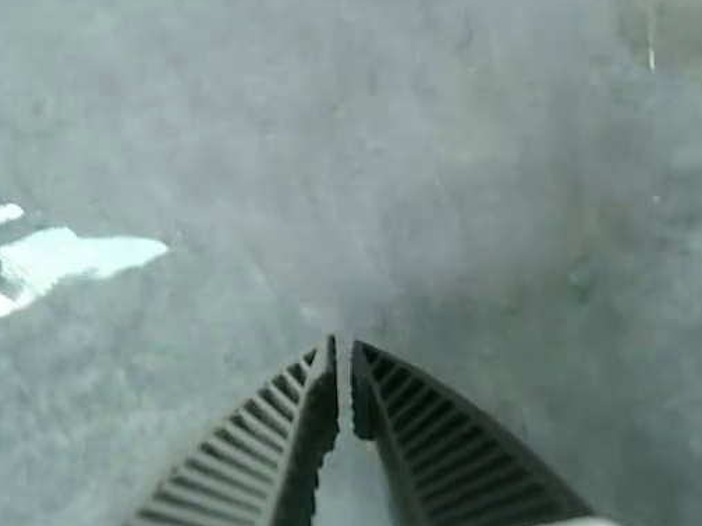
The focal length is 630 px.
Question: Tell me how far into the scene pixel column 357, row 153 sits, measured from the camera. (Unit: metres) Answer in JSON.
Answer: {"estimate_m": 0.178}

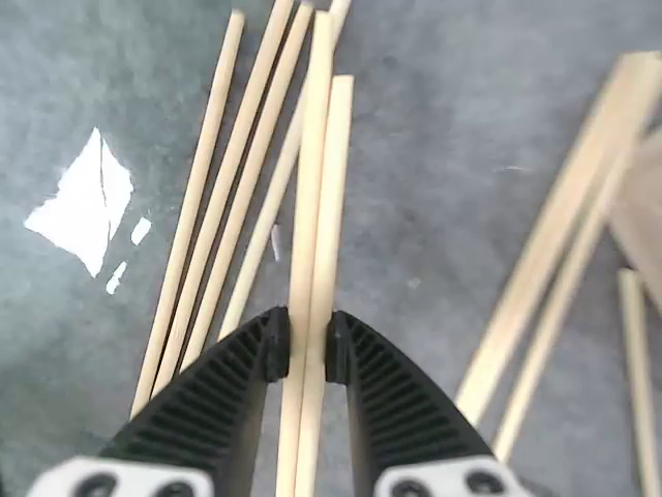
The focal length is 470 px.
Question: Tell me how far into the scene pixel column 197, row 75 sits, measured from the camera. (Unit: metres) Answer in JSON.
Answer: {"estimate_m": 0.169}

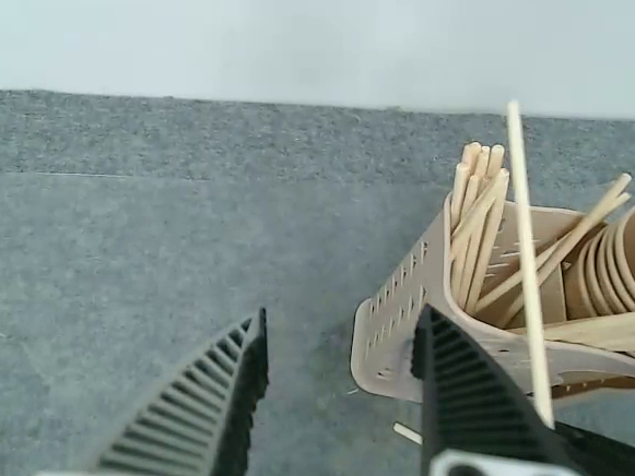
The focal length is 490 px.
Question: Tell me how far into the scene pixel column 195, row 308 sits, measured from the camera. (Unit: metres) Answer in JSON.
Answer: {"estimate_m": 0.357}

